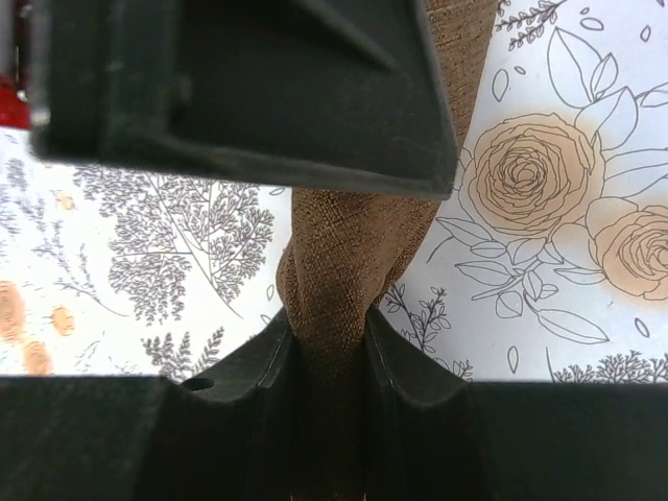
In this picture, how far from the camera is the floral table cover @ 543,188?
Options: 12.8cm | 8.1cm

12.8cm

Compute the depth of the brown napkin @ 350,245 in camera coordinates.
Options: 11.2cm | 16.9cm

11.2cm

For this image, determine the depth of the spot at pixel 574,307.
Options: 59.9cm | 27.5cm | 12.6cm

12.6cm

Taking 6cm as the threshold, is the spot at pixel 617,210 beyond it from the camera?
Options: No | Yes

Yes

Tell me the distance from the viewpoint to the spot at pixel 627,337.
Options: 53.4cm | 5.7cm | 12.1cm | 25.4cm

12.1cm

Give me the range from the camera to the spot at pixel 576,64.
Options: 46.7cm | 29.8cm | 12.2cm | 19.1cm

12.2cm

Find the depth of the spot at pixel 484,32.
Options: 12.4cm | 7.2cm

12.4cm

